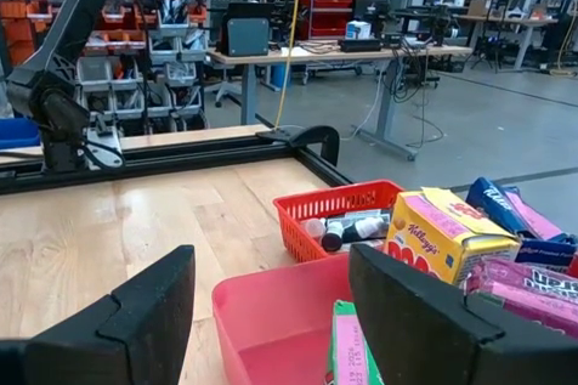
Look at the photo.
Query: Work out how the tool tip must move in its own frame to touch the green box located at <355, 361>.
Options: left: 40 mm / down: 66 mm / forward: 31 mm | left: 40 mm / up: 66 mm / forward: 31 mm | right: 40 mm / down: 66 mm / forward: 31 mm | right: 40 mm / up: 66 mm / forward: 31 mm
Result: right: 40 mm / down: 66 mm / forward: 31 mm
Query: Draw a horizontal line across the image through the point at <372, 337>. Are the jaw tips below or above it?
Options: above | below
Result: above
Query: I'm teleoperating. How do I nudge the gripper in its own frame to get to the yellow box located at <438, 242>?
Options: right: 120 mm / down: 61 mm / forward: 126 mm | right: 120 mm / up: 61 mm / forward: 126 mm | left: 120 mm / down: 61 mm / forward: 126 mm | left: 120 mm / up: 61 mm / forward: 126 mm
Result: right: 120 mm / down: 61 mm / forward: 126 mm
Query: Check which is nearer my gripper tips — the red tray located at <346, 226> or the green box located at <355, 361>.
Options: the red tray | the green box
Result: the green box
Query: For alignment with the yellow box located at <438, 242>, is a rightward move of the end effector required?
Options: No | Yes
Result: Yes
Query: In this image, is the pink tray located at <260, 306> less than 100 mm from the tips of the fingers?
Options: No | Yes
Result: No
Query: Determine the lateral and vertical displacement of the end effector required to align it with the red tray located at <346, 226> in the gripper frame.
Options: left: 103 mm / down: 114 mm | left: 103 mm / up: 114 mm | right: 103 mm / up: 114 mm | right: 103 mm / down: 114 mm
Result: right: 103 mm / down: 114 mm
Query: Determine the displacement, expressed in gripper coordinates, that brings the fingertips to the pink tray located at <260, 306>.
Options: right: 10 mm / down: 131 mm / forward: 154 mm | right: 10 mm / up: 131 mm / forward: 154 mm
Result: right: 10 mm / down: 131 mm / forward: 154 mm
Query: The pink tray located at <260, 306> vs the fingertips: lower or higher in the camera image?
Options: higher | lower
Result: lower
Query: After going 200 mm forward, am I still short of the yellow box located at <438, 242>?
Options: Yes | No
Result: No
